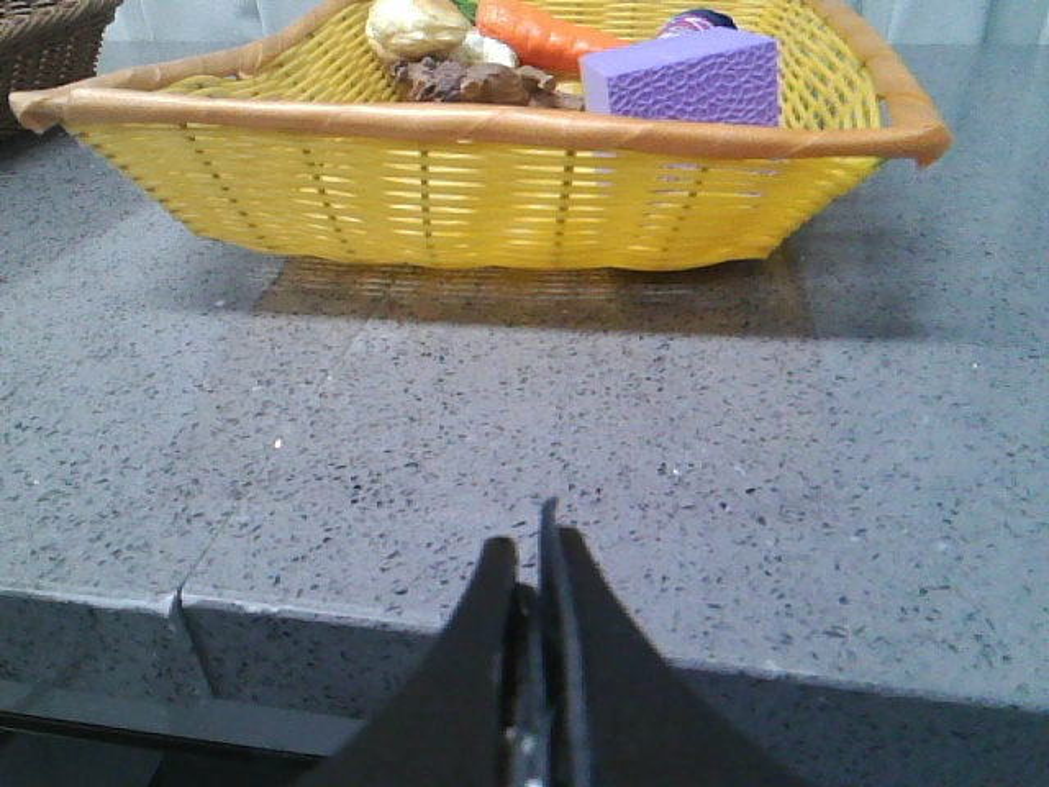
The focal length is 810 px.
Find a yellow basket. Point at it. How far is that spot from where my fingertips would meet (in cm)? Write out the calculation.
Where the fingertips would meet: pixel (539, 596), depth ≈ 11.7 cm
Yellow basket: pixel (492, 197), depth ≈ 26.2 cm
Forward = object depth - fingertip depth = 26.2 - 11.7 = 14.5 cm
Right of the fingertips ≈ -1.2 cm
Down from the fingertips ≈ -8.9 cm
Distance = sqrt(forward^2 + right^2 + down^2) = sqrt(14.5^2 + (-1.2)^2 + (-8.9)^2) = 17.1 cm
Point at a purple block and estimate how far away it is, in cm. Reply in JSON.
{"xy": [681, 77], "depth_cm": 28.0}
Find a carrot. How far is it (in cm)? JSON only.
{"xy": [549, 28], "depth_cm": 52.9}
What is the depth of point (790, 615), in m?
0.183
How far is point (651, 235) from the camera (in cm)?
27.2
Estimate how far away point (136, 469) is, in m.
0.233
